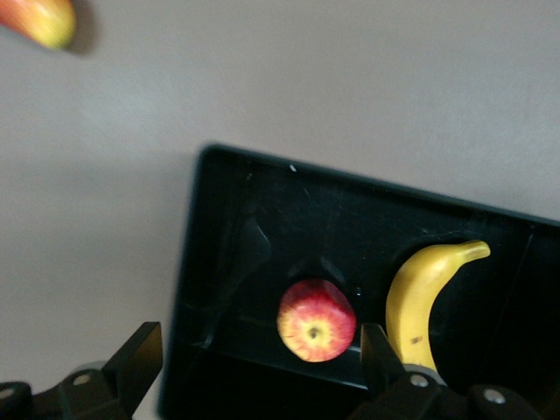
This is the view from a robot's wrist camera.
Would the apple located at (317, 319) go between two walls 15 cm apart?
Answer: yes
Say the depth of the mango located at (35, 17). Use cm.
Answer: about 29.0 cm
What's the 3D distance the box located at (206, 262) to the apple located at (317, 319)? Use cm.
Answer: about 11.3 cm
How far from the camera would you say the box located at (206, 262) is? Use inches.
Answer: about 12.3 in
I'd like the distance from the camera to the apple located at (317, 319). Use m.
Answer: about 0.294 m
